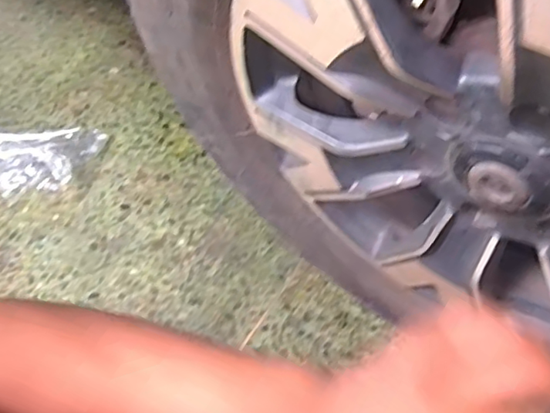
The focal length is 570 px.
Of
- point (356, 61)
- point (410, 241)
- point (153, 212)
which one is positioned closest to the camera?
point (356, 61)

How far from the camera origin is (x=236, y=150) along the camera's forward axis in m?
0.585

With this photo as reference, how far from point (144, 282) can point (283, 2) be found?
60.4cm

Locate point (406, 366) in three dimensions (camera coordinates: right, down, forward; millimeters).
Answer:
(71, 86, 306)

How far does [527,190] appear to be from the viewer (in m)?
0.400

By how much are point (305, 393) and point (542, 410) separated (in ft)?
0.417

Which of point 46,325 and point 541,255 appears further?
point 541,255

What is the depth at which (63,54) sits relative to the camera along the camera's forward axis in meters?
1.135

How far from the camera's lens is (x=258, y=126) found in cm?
54.8

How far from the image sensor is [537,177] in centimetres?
38.8

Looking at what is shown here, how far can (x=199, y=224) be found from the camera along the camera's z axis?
947 millimetres

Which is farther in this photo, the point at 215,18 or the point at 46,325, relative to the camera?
the point at 215,18

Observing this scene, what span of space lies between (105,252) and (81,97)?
0.332m

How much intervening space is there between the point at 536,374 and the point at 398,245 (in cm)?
31.3

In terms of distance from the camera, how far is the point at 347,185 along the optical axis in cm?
53.4

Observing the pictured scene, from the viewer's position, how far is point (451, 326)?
30.1cm

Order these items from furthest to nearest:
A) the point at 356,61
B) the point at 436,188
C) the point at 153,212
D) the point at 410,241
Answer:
the point at 153,212, the point at 410,241, the point at 436,188, the point at 356,61

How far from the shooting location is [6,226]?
3.115 ft

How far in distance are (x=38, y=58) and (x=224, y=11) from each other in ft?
2.665

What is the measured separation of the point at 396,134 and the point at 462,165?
6.4 cm

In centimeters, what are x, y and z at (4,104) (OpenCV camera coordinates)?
(-49.1, -18.8, 107.4)

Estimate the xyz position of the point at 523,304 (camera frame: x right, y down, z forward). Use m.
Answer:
(0.258, 0.102, 0.573)

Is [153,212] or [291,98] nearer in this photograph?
[291,98]
